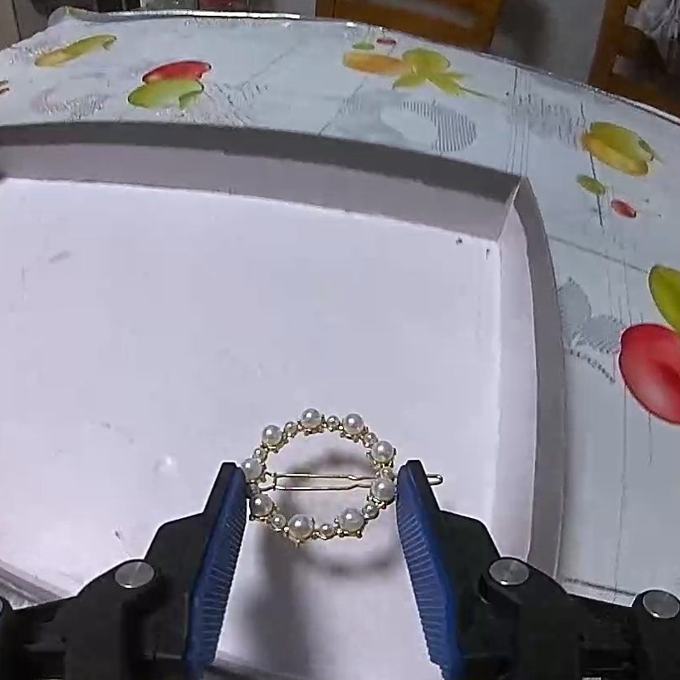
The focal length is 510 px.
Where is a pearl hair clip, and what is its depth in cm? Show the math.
Position in the image: (274, 445)
Edges: (312, 407), (328, 539)
Size in the image = sqrt((328 - 312)^2 + (539 - 407)^2) = 133 px
Real size ≈ 3.6 cm
Depth = focal length * real size / size in the image = 510 * 3.6 / 133 = 13.8 cm
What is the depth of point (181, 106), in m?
0.304
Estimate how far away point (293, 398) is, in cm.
16.6
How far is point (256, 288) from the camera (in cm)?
19.4
